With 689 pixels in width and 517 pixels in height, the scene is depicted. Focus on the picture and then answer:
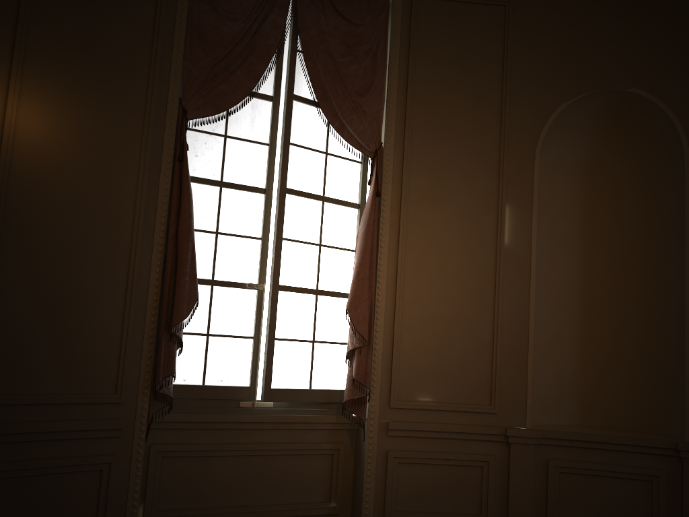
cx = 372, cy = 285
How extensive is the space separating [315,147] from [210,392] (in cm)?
170

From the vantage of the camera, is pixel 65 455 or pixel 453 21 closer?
pixel 65 455

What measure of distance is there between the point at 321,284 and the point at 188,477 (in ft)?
4.66

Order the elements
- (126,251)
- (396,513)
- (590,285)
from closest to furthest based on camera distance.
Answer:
1. (126,251)
2. (396,513)
3. (590,285)

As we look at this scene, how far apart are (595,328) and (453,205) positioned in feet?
4.51

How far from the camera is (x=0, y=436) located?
2.74 m

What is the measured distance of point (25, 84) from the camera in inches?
113

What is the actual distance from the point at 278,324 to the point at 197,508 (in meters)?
1.18

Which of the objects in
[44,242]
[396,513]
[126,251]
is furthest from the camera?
[396,513]

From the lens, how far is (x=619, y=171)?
14.2ft

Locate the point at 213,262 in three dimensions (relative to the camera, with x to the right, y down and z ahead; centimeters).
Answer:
(-98, -15, 367)

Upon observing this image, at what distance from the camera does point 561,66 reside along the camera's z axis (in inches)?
160

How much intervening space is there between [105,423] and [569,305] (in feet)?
10.1

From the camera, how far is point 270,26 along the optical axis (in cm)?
371

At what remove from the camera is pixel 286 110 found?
3813 millimetres

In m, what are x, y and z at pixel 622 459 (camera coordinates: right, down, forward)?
(1.55, 1.07, 3.69)

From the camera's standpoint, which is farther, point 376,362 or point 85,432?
point 376,362

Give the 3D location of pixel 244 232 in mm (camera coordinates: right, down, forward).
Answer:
(-806, -338, 3773)

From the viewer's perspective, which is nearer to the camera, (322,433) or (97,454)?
(97,454)

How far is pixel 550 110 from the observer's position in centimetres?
403

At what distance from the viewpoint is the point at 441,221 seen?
3944 mm

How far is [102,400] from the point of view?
305 centimetres

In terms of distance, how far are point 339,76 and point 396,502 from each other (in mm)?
2753
